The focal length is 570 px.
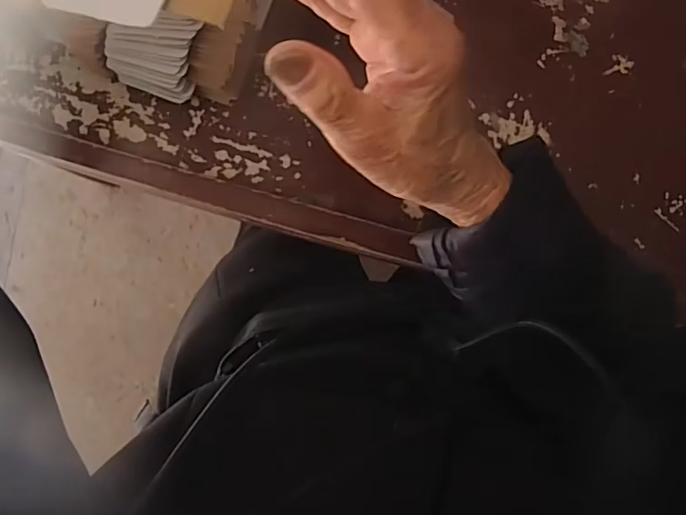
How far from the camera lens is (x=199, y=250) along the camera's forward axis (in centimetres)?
107.7

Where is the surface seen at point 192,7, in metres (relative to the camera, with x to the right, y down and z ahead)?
(-0.059, -0.099, 0.204)

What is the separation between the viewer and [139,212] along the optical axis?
108.3 centimetres

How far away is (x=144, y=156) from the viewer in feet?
1.207

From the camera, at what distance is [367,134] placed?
21.6cm

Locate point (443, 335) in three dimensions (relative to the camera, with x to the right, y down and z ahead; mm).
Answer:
(74, 59, 413)

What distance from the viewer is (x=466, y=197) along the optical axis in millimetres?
253

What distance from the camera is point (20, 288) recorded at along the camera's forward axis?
1.046 m

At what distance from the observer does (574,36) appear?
40.2cm

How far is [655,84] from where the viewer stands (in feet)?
1.330

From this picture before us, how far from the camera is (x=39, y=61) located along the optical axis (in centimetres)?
36.5

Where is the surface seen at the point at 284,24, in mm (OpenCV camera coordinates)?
(-39, -162, 369)
